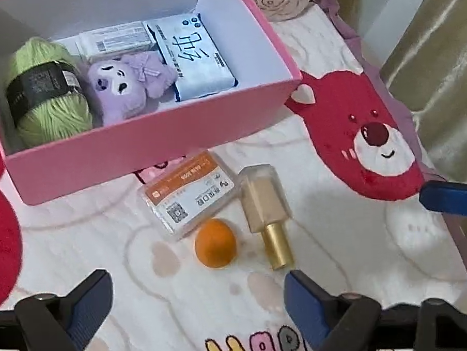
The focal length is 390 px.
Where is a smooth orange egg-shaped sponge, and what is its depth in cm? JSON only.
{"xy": [215, 243], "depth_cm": 35.2}
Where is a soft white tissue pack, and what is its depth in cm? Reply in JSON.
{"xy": [199, 59], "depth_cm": 44.5}
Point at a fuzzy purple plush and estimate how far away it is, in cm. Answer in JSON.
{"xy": [124, 88], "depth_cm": 38.5}
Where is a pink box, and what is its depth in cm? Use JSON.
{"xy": [139, 147], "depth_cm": 34.5}
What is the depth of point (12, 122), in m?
0.33
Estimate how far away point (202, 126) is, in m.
0.36
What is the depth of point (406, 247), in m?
0.43
